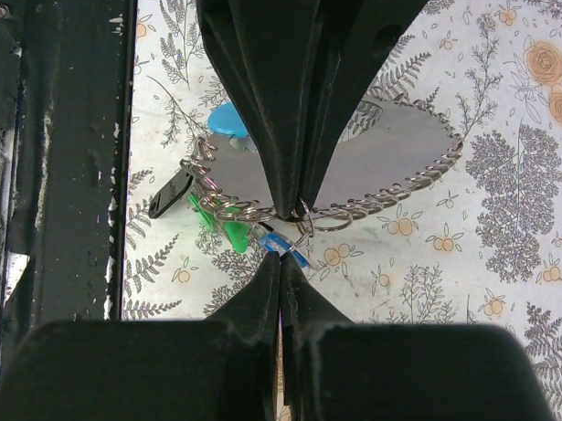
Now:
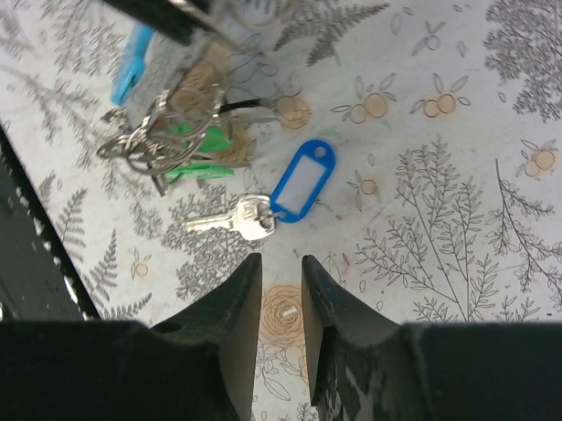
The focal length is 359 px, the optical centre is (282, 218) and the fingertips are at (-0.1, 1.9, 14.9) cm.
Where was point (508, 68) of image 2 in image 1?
[487, 239]
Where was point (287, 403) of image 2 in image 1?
out of view
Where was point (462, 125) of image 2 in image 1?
[454, 263]
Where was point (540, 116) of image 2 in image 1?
[499, 277]
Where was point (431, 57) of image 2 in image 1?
[446, 211]
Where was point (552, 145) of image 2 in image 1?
[502, 299]
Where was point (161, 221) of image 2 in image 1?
[220, 243]
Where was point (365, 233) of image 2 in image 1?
[370, 314]
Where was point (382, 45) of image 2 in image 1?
[420, 191]
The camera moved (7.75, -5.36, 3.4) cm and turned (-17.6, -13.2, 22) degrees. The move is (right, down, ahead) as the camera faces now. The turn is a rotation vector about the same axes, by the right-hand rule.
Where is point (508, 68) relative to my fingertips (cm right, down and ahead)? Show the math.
Same point in image 1: (487, 239)
Lens distortion: small
With the camera's turn undone = (487, 239) rotated by (17.6, 13.2, -22) degrees = (602, 2)
Shift in x = 602 - 508 = 94 px
Pixels from centre = 602 - 282 = 320 px
Depth = (focal length * move right - pixels from centre * move ahead) / shift = (359 * 7.75 - 320 * 3.4) / 94 = (2782.25 - 1088) / 94 = 1694.25 / 94 = 18.0 cm
Right of the camera ≈ 11.5 cm
Down from the camera ≈ -7.6 cm
Offset = (right, down, depth) - fingertips = (11.5, -7.6, 18.0) - (-0.1, 1.9, 14.9) = (11.6, -9.5, 3.1) cm
Is that point where the fingertips would close? no
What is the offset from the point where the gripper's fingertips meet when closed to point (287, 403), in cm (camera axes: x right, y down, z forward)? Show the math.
Same point in image 1: out of view, so can't triangulate
Estimated depth ≈ 22.0 cm
Right of the camera = (x - centre x) * depth / focal length = (287 - 282) * 22.0 / 359 = 0.3 cm
Down from the camera = (y - centre y) * depth / focal length = (403 - 218) * 22.0 / 359 = 11.3 cm
Offset = (right, down, depth) - fingertips = (0.3, 11.3, 22.0) - (-0.1, 1.9, 14.9) = (0.4, 9.4, 7.1) cm
Is that point where the fingertips would close? no
